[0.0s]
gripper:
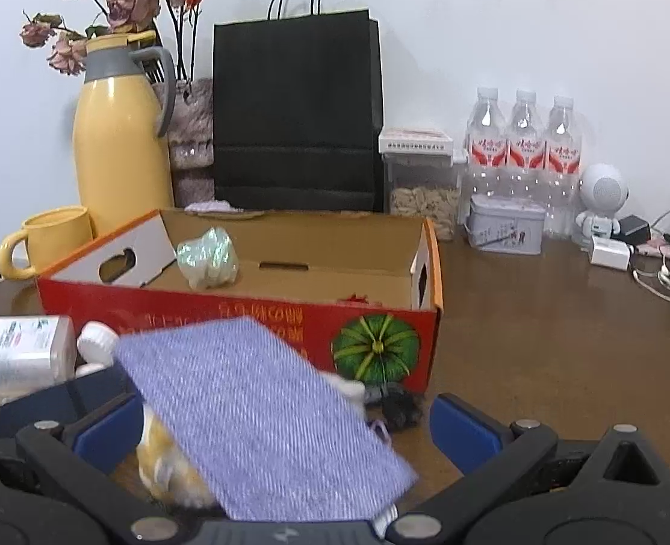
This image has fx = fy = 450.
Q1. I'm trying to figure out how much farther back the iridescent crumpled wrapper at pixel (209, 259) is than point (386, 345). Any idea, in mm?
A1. That's about 154 millimeters.

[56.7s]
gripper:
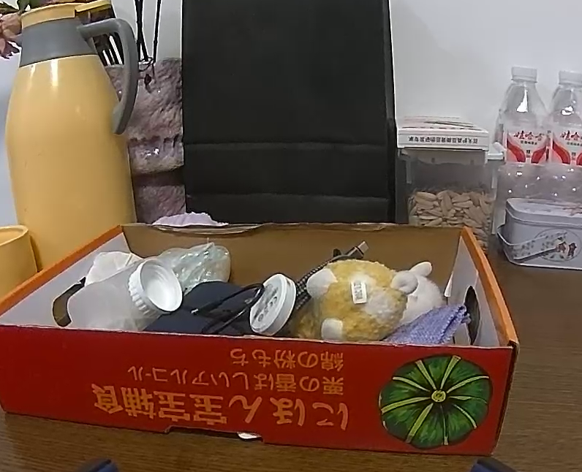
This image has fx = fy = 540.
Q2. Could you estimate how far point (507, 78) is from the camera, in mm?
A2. I'd say 654 millimeters.

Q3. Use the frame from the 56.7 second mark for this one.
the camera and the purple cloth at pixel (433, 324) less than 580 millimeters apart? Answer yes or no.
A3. yes

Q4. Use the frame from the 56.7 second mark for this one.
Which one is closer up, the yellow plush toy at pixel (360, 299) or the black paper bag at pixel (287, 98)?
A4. The nearer one is the yellow plush toy.

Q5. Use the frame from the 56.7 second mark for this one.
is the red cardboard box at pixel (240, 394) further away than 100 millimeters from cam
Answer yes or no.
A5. yes

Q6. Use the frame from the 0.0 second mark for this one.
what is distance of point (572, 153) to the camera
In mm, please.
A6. I'd estimate 597 millimeters.

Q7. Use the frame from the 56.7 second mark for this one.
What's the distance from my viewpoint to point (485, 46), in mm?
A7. Estimated at 649 millimeters.

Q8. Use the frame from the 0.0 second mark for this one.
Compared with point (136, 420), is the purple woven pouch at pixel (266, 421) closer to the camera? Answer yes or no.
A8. no

